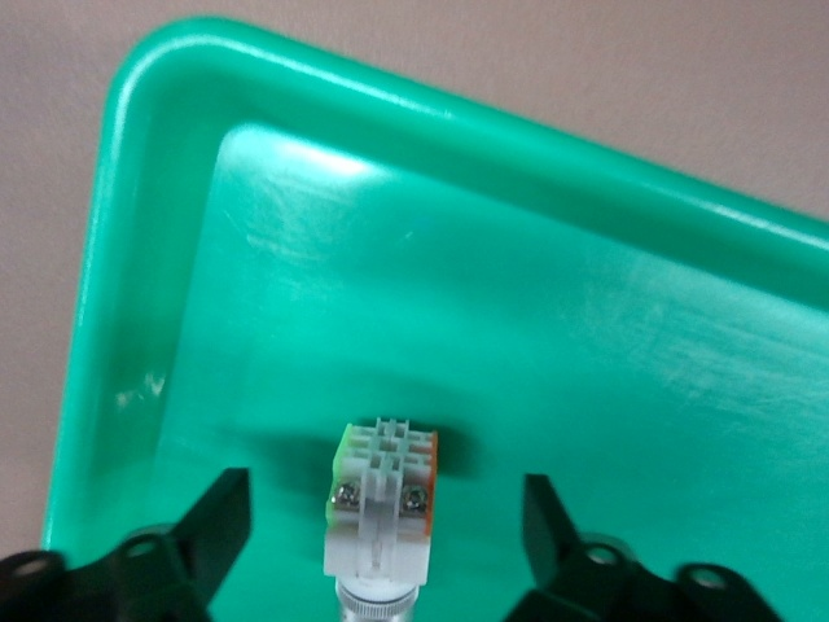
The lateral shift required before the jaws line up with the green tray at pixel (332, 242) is 1.7 centimeters left.
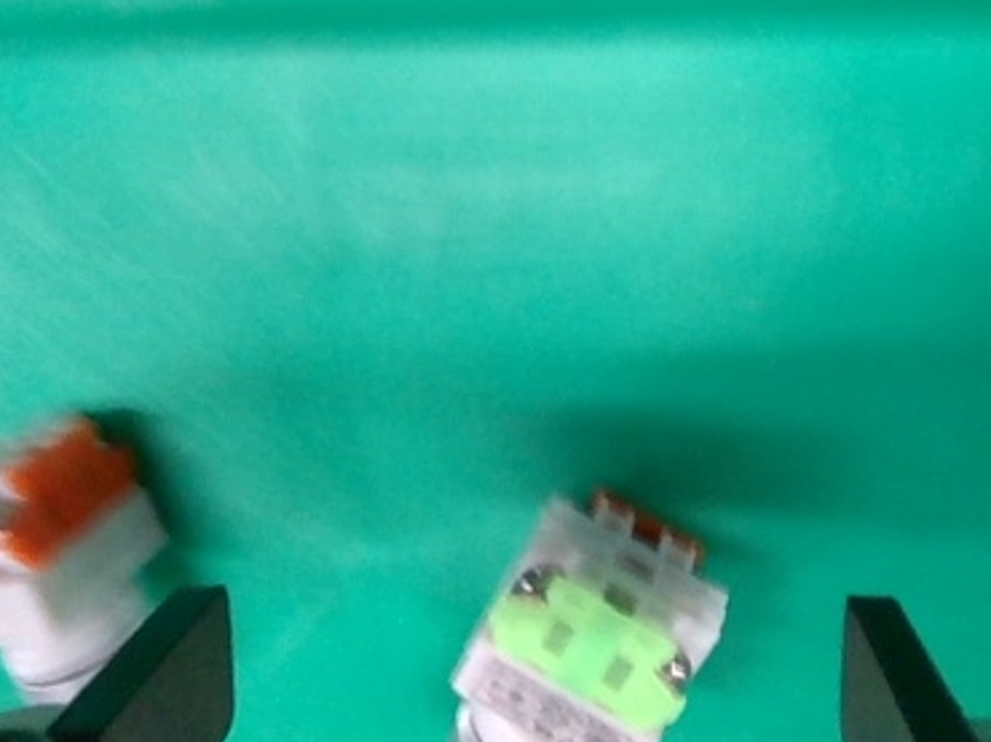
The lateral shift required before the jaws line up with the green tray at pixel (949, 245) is 6.8 centimeters right.
